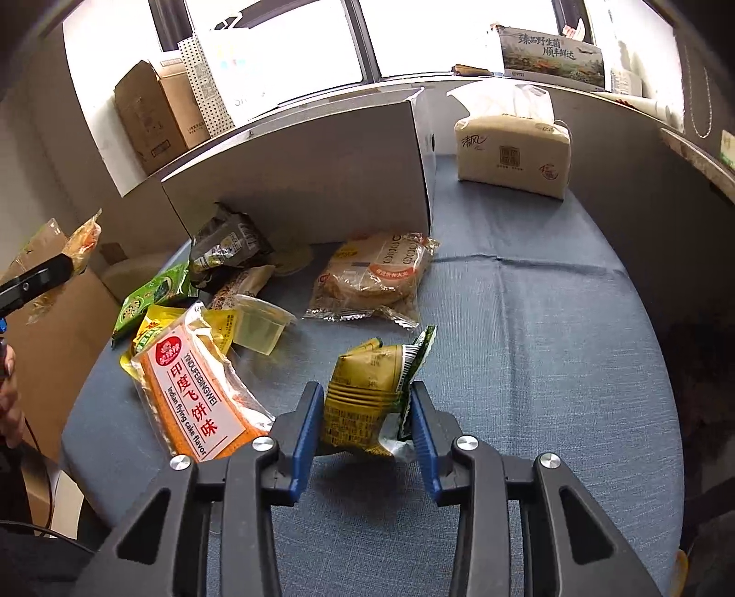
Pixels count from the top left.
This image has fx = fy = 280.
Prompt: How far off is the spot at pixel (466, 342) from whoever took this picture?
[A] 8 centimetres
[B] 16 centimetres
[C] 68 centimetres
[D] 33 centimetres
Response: B

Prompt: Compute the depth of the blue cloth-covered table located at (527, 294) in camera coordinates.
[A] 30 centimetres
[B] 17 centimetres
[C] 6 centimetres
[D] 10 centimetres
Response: B

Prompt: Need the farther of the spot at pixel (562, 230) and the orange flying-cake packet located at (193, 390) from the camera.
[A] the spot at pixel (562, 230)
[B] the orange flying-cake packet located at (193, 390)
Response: A

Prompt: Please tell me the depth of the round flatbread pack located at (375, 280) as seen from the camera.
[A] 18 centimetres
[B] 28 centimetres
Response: A

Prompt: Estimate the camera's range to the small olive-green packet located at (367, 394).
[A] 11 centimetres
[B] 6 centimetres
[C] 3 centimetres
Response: A

